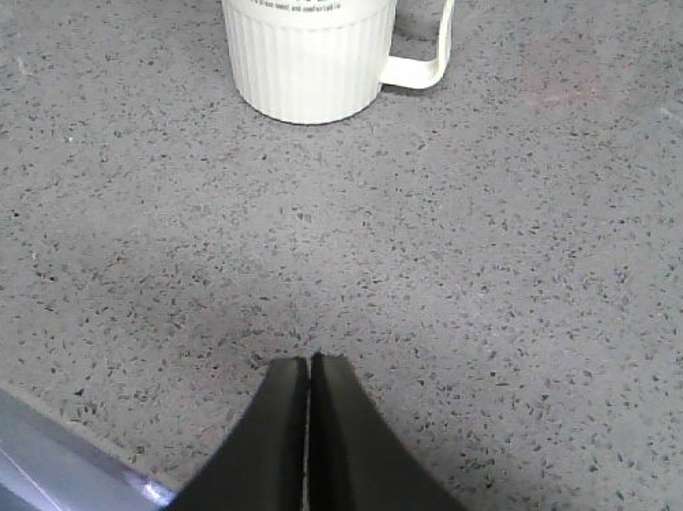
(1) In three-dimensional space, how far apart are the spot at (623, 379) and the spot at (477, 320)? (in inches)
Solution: 2.1 in
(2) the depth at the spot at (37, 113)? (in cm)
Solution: 31.6 cm
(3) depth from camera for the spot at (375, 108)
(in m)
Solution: 0.327 m
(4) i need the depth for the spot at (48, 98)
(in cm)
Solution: 32.2 cm
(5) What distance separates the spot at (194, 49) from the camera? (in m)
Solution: 0.348 m
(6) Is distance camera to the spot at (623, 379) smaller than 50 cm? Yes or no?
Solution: Yes
